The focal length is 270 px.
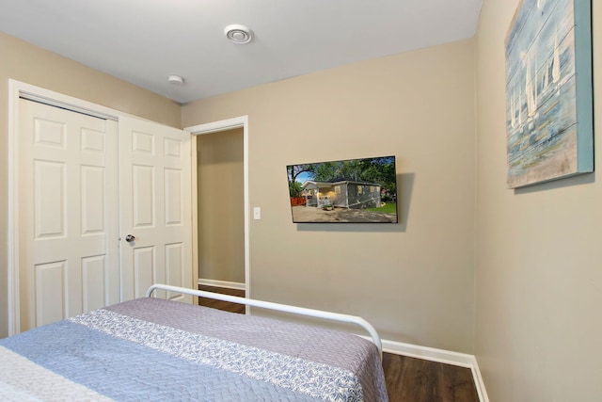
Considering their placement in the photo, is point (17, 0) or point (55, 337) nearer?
point (55, 337)

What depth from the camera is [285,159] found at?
2547mm

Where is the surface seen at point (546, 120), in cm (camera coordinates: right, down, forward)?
(63, -21, 70)

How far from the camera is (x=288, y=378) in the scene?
0.90 meters

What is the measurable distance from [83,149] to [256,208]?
1.53m

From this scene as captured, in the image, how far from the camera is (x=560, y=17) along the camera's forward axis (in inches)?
24.4

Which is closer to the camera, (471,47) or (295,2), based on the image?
(295,2)

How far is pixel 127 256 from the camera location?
2455mm

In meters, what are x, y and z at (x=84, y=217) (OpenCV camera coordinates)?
(-1.81, 0.13, 2.25)

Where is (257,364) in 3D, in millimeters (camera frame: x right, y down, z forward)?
(-161, 601, 988)

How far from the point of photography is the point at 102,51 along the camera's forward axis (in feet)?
6.80

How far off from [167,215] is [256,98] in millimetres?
1501

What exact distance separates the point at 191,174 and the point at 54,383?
2.38 metres

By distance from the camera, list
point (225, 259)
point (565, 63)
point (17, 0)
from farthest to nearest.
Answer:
point (225, 259) > point (17, 0) > point (565, 63)

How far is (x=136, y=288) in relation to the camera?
2.52 metres

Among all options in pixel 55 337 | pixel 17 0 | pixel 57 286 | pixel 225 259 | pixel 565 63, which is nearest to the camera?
pixel 565 63

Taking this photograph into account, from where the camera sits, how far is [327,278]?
2355 millimetres

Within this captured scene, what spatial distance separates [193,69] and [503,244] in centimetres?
257

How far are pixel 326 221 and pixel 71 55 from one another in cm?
243

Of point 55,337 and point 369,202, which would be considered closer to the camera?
point 55,337

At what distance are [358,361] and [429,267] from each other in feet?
4.11

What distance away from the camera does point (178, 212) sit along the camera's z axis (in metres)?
2.90

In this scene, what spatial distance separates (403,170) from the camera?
6.90ft
